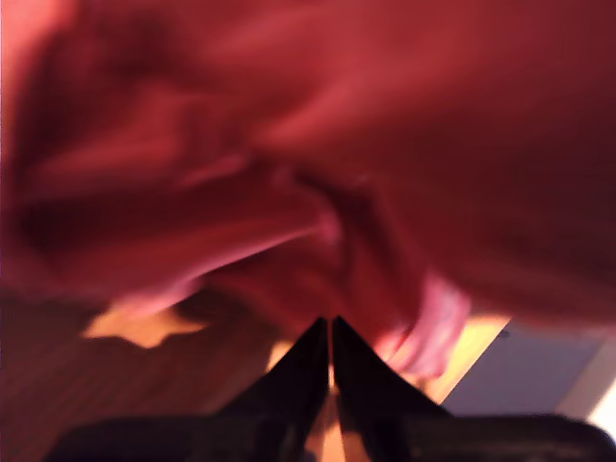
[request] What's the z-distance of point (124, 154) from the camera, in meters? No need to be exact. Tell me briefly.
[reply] The distance from the camera to point (124, 154) is 0.14 meters.
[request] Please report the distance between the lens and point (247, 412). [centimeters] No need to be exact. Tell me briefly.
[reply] Point (247, 412) lies at roughly 8 centimeters from the camera.
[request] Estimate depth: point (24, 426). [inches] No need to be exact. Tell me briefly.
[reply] Seen from the camera, point (24, 426) lies at a depth of 6 inches.
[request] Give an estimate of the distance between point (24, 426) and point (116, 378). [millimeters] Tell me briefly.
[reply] In the real scene, point (24, 426) and point (116, 378) are separated by 34 millimeters, point to point.
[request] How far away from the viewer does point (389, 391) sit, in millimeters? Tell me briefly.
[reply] Along the camera's viewing axis, point (389, 391) is 87 millimeters out.
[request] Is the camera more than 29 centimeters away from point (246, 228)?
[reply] no
